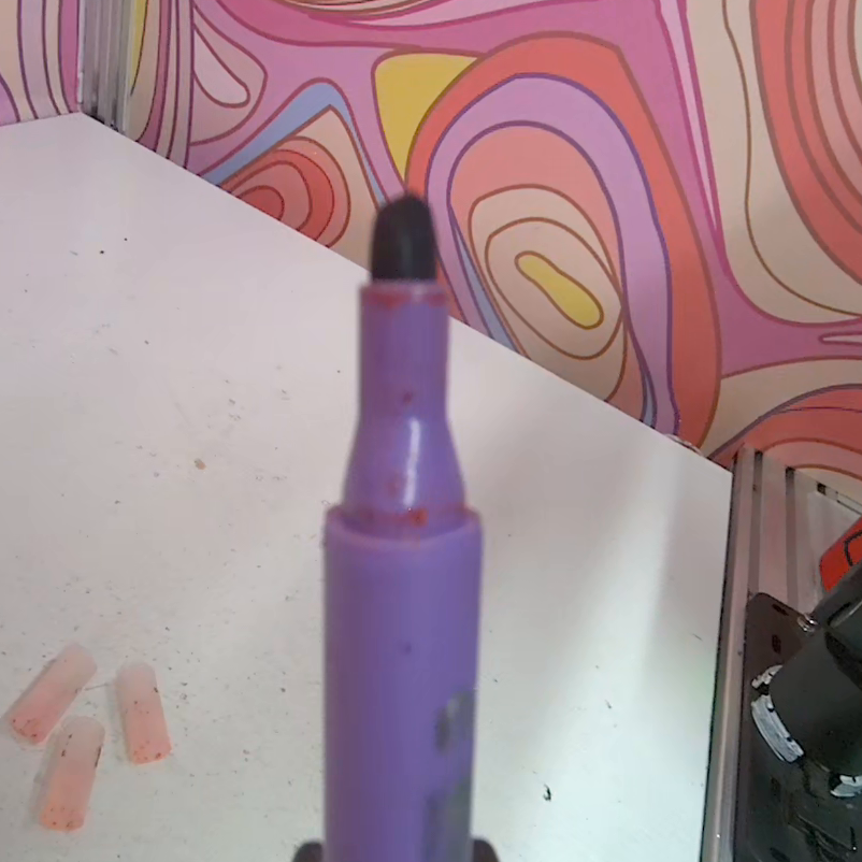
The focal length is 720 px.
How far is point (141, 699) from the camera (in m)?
0.31
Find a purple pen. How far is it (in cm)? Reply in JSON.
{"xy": [402, 525], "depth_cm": 6.0}
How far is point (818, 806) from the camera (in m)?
0.37
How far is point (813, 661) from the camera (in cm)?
37.4
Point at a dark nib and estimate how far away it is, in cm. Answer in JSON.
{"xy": [402, 242], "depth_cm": 5.9}
